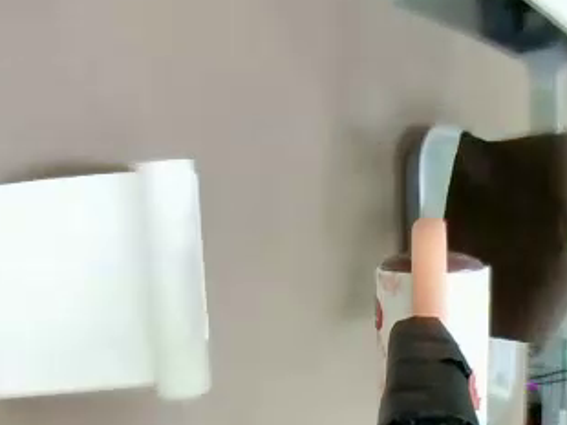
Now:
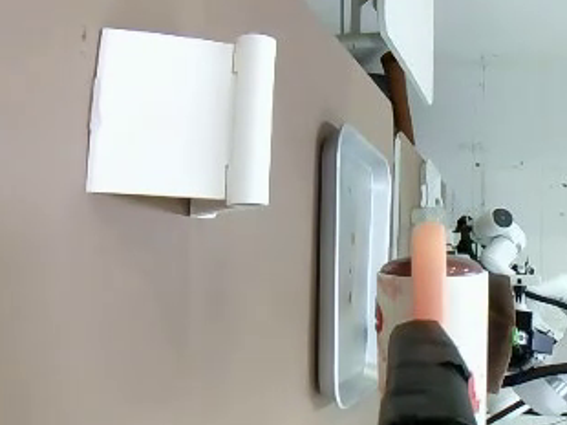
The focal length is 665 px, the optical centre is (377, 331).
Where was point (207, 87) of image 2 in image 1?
[110, 242]
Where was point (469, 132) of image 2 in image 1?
out of view
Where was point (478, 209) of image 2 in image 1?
out of view
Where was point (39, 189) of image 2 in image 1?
out of view
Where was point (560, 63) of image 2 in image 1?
out of view
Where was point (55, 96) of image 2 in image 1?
out of view
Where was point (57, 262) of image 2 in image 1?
out of view
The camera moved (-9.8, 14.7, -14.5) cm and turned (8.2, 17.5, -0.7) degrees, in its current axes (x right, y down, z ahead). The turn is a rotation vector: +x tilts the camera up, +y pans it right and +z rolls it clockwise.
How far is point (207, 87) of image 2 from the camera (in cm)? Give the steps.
In image 1: (110, 242)
Lens distortion: too large to triangulate
Depth by eye ≈ 38.5 cm
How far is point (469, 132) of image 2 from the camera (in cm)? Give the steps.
In image 1: out of view, so can't triangulate
Depth by eye ≈ 362.8 cm
